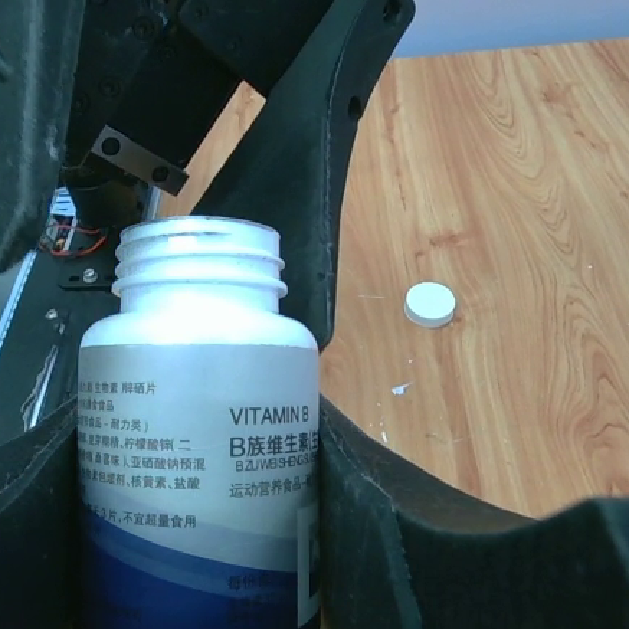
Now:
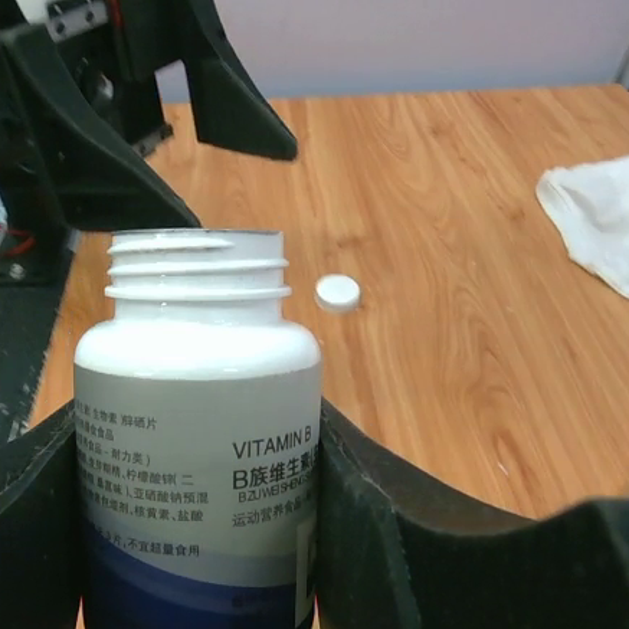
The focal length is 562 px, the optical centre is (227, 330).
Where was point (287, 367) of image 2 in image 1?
moved
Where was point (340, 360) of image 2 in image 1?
[431, 383]
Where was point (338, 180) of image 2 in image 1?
[432, 162]
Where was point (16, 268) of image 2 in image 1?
[88, 271]
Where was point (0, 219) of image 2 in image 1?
[71, 214]
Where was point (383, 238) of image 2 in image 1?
[483, 234]
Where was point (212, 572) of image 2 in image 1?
moved
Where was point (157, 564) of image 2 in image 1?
moved
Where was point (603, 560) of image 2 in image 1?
on the gripper
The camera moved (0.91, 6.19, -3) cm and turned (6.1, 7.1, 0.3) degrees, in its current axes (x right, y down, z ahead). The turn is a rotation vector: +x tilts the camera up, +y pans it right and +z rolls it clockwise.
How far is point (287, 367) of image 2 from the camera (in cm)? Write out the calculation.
Match in image 1: it moved, so can't triangulate
Depth by eye ≈ 9.7 cm
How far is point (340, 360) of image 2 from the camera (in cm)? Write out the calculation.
Match in image 1: (431, 383)
Lens distortion: small
Without the rotation = (431, 383) rotated by (-6.1, -7.1, -0.3) degrees = (358, 440)
Disparity in y = 440 − 360 = 80 px
Pixels from centre = 440 − 330 = 110 px
Depth = (focal length × move down − pixels from centre × move ahead) ÷ disparity = (562 × 6.19 − 110 × (-3)) ÷ 80 = (3478.78 − (-330)) ÷ 80 = 3808.78 ÷ 80 = 47.6 cm
